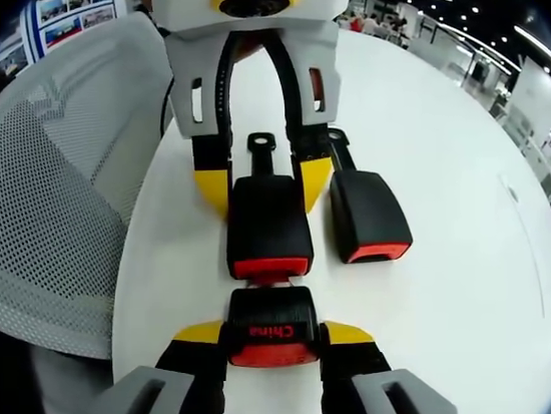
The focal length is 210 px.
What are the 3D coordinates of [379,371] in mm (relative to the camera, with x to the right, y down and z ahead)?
(38, 58, 52)

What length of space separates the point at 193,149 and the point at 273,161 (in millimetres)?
99

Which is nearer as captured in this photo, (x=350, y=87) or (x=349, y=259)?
(x=349, y=259)

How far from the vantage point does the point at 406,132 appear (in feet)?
0.889

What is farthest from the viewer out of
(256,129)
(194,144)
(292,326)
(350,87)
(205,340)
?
(350,87)

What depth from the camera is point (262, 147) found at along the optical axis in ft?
0.688

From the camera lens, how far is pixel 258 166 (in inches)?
7.60

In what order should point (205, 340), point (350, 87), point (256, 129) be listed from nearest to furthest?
1. point (205, 340)
2. point (256, 129)
3. point (350, 87)

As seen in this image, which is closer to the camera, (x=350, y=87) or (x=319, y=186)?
(x=319, y=186)

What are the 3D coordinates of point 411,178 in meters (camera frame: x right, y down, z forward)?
(0.160, -0.035, 0.213)

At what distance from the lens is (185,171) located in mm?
199

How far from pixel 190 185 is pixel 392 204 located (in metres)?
0.176

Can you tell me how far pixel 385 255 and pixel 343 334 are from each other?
8.2 cm

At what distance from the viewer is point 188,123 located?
0.374 feet

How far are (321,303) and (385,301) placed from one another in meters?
0.053

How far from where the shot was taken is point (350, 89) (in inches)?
13.21

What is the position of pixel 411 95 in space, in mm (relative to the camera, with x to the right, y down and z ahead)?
(326, -271, 383)

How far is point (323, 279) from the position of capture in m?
0.147

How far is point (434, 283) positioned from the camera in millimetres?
144

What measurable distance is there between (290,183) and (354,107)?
223 mm

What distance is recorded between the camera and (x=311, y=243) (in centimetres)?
13.5

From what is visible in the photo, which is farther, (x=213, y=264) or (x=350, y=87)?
(x=350, y=87)

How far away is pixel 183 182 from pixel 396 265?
8.13 inches
